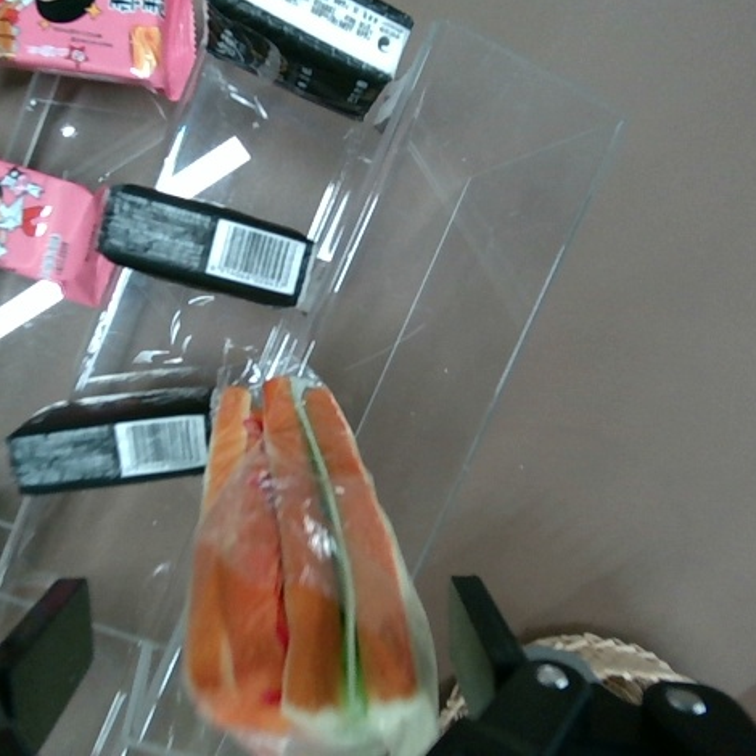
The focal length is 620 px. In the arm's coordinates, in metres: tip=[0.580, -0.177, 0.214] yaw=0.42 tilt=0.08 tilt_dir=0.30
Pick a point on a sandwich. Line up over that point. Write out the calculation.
Sandwich: pixel (296, 570)
Spot straight below the gripper: (275, 583)
Error right in the picture ≈ 0.006 m
Error up in the picture ≈ 0.008 m
Picture right, in the arm's axes = (cos(yaw), sin(yaw)) = (cos(0.42), sin(0.42)) = (0.913, 0.408)
Picture up, in the arm's axes = (-sin(yaw), cos(yaw)) = (-0.408, 0.913)
Move = error right × picture right + error up × picture up = 0.006 × (0.913, 0.408) + 0.008 × (-0.408, 0.913) = (0.002, 0.010) m
New position = tip + move = (0.580, -0.177) + (0.002, 0.010) = (0.582, -0.167) m
Length of the move = √(0.002² + 0.010²) = 0.010 m
Lined up before moving (within 0.02 m)? 0.010 < 0.02, so yes
